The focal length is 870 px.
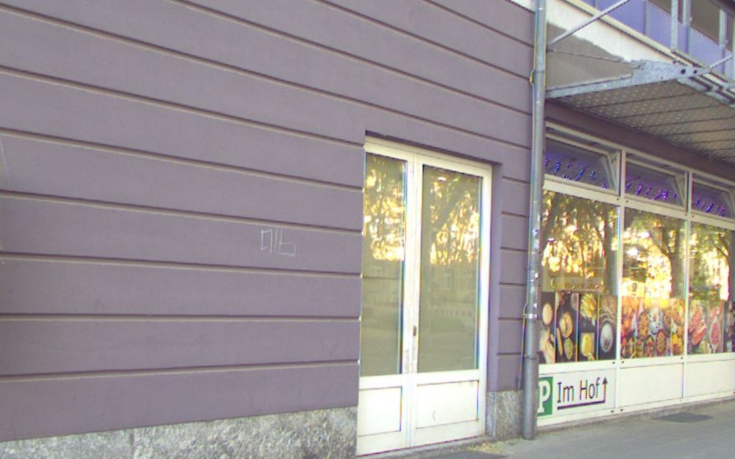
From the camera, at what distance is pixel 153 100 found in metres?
5.14

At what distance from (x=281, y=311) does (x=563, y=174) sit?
6084 millimetres

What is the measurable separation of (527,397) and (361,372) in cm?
242

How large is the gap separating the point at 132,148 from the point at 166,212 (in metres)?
0.42

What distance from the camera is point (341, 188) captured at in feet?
21.1

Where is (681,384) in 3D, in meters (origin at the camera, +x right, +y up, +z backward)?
(3.93, -1.92, -11.49)

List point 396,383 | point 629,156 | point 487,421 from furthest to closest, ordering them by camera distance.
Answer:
point 629,156 → point 487,421 → point 396,383

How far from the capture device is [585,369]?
31.3 feet

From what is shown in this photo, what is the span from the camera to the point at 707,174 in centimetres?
1304

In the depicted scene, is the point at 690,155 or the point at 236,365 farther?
the point at 690,155

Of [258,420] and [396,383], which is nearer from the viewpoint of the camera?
[258,420]

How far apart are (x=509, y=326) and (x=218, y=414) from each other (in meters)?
3.51

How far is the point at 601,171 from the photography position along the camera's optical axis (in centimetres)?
1044

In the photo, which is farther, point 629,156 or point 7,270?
point 629,156

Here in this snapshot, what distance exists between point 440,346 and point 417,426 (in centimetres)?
73

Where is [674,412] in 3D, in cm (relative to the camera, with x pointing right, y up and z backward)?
(366, -213, -1089)

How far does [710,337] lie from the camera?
12.4m

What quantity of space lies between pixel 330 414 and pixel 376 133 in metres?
2.13

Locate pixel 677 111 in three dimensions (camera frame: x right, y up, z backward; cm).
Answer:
(315, 115, -957)

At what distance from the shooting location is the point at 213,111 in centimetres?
551

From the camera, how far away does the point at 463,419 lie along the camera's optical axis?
776 cm

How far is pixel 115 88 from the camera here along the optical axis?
4.96 meters

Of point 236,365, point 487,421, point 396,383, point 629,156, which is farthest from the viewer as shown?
point 629,156
